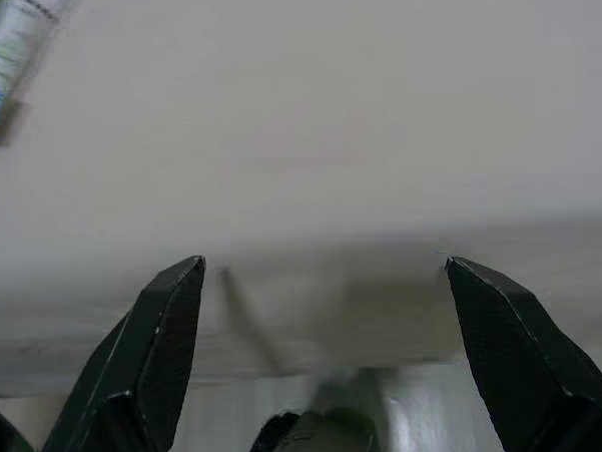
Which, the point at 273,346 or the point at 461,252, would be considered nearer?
the point at 461,252

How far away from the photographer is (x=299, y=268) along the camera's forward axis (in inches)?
4.78

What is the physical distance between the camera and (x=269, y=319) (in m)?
0.147

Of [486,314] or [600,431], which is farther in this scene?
[486,314]

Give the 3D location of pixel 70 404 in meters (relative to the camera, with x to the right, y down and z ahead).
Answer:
(-0.037, 0.028, 0.064)

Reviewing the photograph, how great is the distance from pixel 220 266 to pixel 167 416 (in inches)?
2.08

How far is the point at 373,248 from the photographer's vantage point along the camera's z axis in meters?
0.116

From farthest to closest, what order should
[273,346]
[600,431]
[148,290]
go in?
[273,346]
[148,290]
[600,431]

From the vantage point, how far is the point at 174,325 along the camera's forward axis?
84mm

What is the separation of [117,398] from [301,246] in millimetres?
66

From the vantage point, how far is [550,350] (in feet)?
0.239

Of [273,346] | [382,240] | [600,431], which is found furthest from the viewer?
[273,346]

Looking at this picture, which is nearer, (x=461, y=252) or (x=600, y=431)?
(x=600, y=431)

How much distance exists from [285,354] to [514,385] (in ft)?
0.377

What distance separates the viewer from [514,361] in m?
0.080

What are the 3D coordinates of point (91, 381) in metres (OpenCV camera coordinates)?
(-0.035, 0.026, 0.067)

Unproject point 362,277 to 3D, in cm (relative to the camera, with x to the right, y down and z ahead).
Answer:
(1.8, 1.5, 12.1)

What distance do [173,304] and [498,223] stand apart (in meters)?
0.086

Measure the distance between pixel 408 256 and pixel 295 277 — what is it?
0.110 feet

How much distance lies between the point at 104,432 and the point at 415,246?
8.6cm

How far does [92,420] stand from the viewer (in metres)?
0.062

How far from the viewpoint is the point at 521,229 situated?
11.1cm

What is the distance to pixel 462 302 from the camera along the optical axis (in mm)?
104
